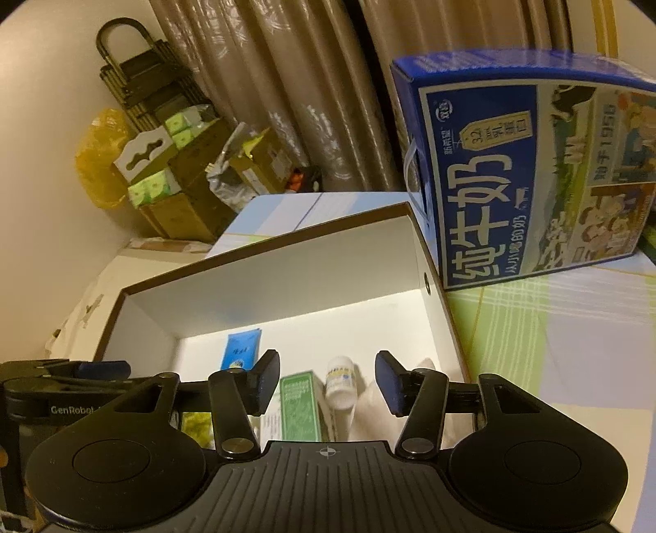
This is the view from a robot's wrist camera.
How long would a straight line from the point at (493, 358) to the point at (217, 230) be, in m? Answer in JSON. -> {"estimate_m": 1.101}
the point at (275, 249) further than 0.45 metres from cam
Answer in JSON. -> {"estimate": false}
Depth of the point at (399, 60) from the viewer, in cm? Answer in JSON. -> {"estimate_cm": 20.2}
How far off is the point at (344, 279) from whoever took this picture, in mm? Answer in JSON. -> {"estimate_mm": 317}
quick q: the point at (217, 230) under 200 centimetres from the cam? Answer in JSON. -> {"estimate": true}
